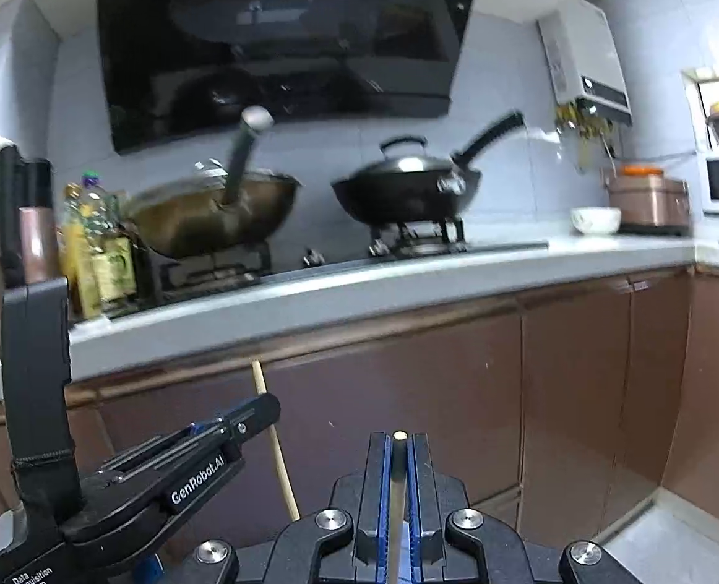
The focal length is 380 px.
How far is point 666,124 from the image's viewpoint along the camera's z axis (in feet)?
3.428

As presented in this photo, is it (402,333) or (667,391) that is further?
(667,391)

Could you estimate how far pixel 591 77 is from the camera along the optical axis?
1042 millimetres

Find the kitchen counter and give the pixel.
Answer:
(451, 271)

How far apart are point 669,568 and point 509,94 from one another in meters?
1.534

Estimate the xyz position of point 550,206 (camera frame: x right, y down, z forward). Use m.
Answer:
(0.659, -0.321, 1.204)

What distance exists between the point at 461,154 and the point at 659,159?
116.5 centimetres

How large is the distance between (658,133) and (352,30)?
1248mm

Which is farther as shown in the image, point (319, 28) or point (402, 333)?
point (319, 28)

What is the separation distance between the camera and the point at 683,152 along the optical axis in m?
1.004

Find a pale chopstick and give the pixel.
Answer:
(395, 549)

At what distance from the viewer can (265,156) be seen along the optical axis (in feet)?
3.048

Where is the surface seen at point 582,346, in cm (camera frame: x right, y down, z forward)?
(37.5, 8.4, 56.1)

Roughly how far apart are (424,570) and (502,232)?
120.8cm

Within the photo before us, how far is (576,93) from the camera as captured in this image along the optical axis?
41.73 inches

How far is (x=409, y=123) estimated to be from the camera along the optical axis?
1.032 m

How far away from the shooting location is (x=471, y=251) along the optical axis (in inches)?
23.46

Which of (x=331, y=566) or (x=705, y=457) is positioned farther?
(x=705, y=457)

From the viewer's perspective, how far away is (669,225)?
959 millimetres
